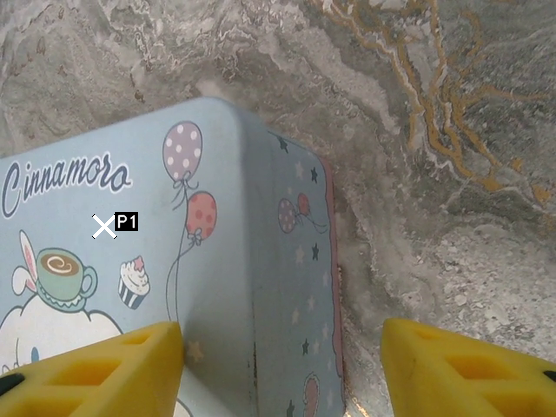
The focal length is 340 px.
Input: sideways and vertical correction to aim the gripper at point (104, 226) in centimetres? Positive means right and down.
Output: -5.8, -2.0
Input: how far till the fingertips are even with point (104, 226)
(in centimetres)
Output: 2.7
